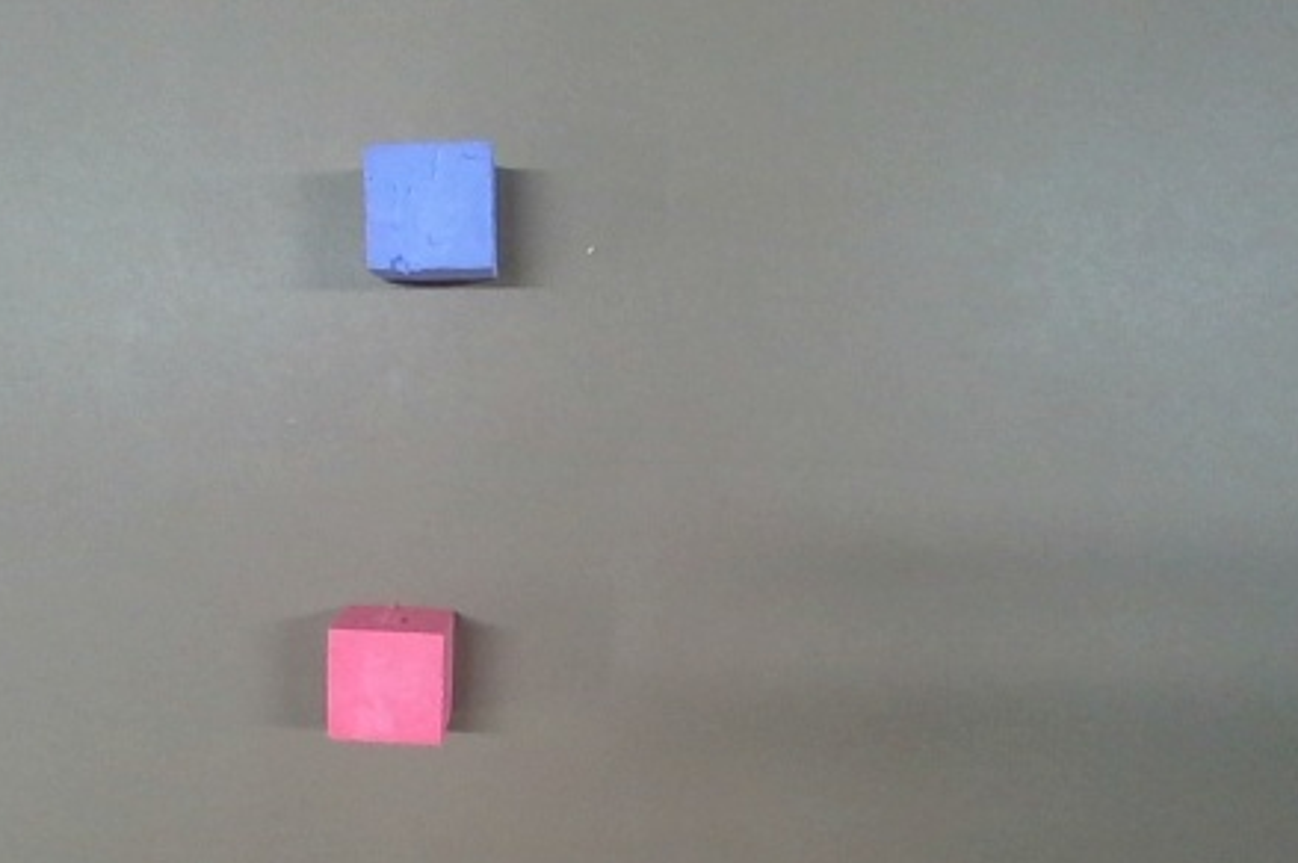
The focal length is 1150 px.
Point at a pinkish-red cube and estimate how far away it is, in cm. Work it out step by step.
Position in the image: (394, 675)
Endpoints: (387, 744), (394, 608)
Size in pixels = √((394 − 387)² + (744 − 608)²) = 136 px
Actual size ≈ 7.1 cm
Distance from the camera = focal length × actual size ÷ size in pixels = 1150 × 7.1 ÷ 136 = 60.0 cm
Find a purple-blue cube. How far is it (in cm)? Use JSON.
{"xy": [430, 211], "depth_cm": 54.9}
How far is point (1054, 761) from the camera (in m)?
0.633
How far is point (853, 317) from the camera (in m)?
0.599
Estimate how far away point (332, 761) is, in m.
0.657
